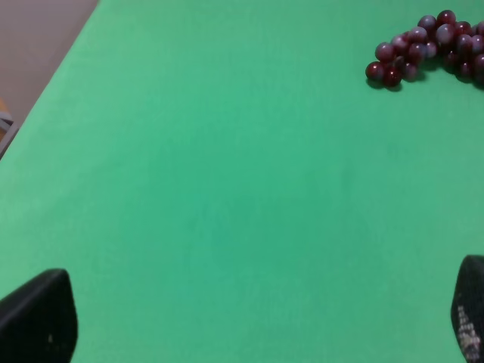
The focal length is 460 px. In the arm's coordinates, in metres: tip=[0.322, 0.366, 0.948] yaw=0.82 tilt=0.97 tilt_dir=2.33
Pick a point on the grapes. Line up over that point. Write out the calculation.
Grapes: at (426, 44)
Spot straight below the gripper: below the image
Offset right in the image ≈ 0.193 m
Offset up in the image ≈ 0.314 m
Image right, in the arm's axes = (cos(yaw), sin(yaw)) = (cos(0.82), sin(0.82)) = (0.682, 0.731)
Image up, in the arm's axes = (-sin(yaw), cos(yaw)) = (-0.731, 0.682)
Move = offset right * image right + offset up * image up = 0.193 * (0.682, 0.731) + 0.314 * (-0.731, 0.682) = (-0.098, 0.355) m
Goal = tip + move = (0.322, 0.366) + (-0.098, 0.355) = (0.224, 0.721) m
Length of the move = sqrt((-0.098)^2 + 0.355^2) = 0.368 m
Lined up to begin with (within 0.02 m)? 0.368 >= 0.02, so no
